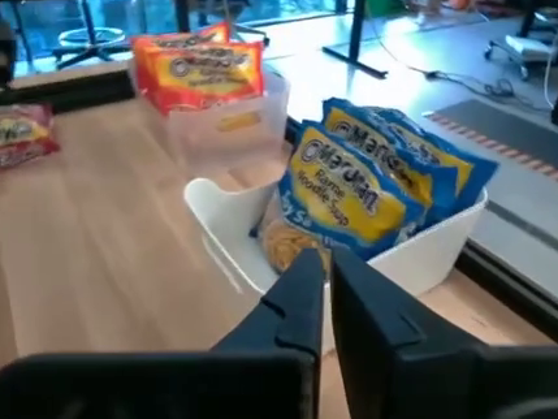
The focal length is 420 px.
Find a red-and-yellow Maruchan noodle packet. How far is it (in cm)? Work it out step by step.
Location: (207, 76)
Opposite edges: (156, 83), (260, 68)
Apparent size = sqrt((260 - 156)^2 + (83 - 68)^2) = 105 px
Actual size ≈ 11.5 cm
Depth = focal length * actual size / apparent size = 420 * 11.5 / 105 = 46.0 cm
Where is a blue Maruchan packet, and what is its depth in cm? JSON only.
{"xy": [427, 180], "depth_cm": 26.9}
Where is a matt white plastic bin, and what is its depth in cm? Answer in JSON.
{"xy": [418, 262], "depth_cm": 28.5}
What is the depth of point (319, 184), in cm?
30.0
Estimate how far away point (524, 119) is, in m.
2.555
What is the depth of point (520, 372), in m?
0.035
